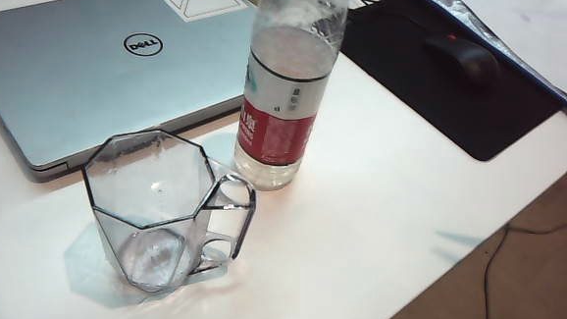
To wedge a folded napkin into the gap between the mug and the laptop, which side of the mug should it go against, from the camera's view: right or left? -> left
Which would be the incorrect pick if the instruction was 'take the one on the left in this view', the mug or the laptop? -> the mug
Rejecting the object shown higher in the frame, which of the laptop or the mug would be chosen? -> the mug
